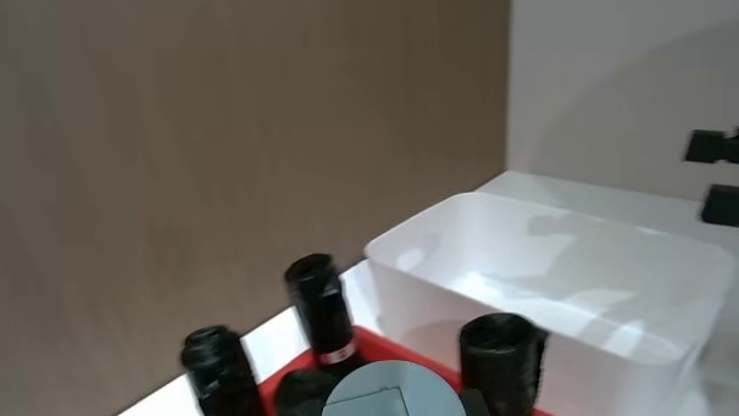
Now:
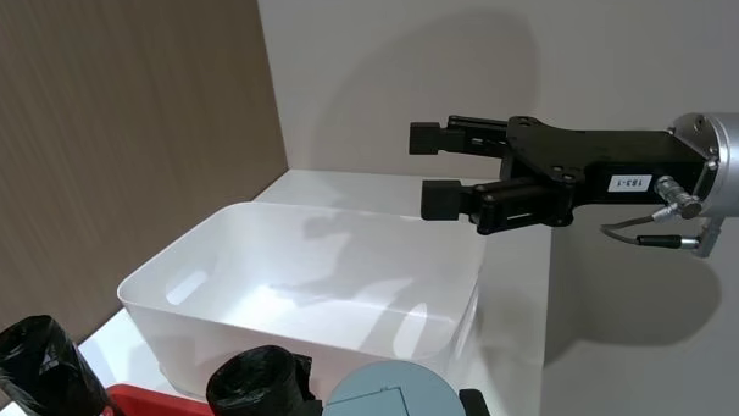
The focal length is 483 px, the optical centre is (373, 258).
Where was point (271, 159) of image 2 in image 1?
[490, 159]
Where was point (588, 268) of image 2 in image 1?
out of view
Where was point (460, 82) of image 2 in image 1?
[722, 96]
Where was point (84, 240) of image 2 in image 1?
[335, 205]
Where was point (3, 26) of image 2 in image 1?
[318, 26]
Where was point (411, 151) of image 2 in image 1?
[687, 158]
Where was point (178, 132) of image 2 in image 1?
[420, 123]
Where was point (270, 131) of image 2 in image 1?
[496, 130]
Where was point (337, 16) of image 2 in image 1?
[590, 21]
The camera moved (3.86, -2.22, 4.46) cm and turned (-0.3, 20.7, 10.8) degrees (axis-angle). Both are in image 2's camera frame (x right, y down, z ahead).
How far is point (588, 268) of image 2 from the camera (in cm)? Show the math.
Match in image 1: out of view, so can't triangulate
Estimated depth ≈ 85.4 cm
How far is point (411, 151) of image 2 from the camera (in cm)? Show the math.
Match in image 1: (687, 158)
Lens distortion: small
With the camera's turn undone = (687, 158) rotated by (0.3, -20.7, -10.8) degrees = (460, 135)
Shift in x = 460 − 411 = 49 px
Pixels from centre = 460 − 373 = 87 px
Depth = (focal length × move right − pixels from centre × move ahead) / shift = (483 × 3.86 − 87 × 4.46) / 49 = (1864.38 − 388.02) / 49 = 1476.36 / 49 = 30.1 cm
